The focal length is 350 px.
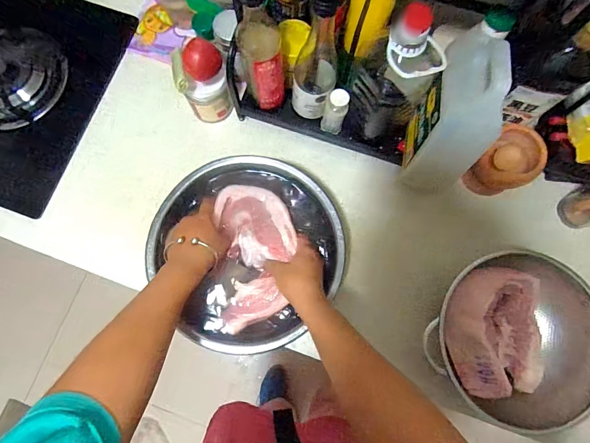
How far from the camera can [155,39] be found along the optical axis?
692mm

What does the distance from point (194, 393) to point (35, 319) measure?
1278 millimetres

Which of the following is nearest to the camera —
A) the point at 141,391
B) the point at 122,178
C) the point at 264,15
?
the point at 141,391

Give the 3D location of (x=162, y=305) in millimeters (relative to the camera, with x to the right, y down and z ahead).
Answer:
(-151, 96, 402)

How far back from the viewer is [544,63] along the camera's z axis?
0.467 m

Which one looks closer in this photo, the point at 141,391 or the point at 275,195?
the point at 141,391

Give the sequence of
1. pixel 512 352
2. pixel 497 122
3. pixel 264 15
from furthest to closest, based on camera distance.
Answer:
pixel 512 352
pixel 264 15
pixel 497 122

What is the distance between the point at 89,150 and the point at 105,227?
0.478 feet

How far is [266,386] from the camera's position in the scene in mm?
1290

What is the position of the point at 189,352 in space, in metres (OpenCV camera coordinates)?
(-0.395, 0.490, 1.317)

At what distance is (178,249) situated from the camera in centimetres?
47.8

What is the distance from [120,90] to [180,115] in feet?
0.404

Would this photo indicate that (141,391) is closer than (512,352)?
Yes

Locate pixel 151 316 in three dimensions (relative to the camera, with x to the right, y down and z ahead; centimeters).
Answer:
(-15.8, 10.5, 38.8)

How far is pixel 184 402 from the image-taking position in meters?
1.268

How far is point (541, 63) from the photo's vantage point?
469 millimetres

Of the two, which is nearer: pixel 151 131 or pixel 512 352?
pixel 512 352

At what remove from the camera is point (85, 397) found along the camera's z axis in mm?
313

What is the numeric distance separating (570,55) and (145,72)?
676mm

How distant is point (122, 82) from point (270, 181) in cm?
36.1

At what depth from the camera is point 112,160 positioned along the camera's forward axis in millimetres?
651

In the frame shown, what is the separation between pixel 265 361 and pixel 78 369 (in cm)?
105.7

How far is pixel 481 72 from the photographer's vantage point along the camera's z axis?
43.3cm
